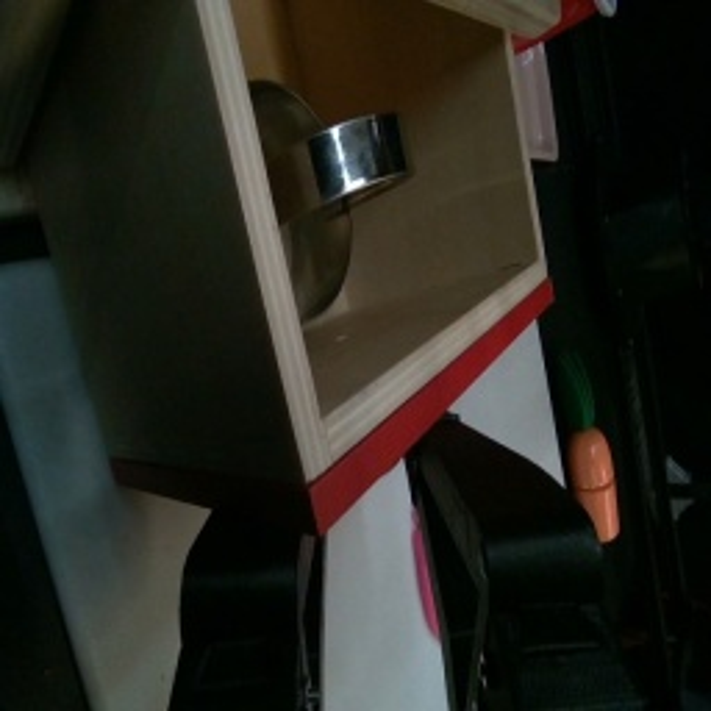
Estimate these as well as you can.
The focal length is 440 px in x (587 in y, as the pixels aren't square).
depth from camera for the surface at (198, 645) 7.0 cm.
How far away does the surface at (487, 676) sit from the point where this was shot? 8.4 cm.
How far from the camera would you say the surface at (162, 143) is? 7.7 cm.
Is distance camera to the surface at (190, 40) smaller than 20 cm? Yes.
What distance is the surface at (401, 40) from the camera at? 16.6 cm.
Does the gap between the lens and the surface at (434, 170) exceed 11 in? No.
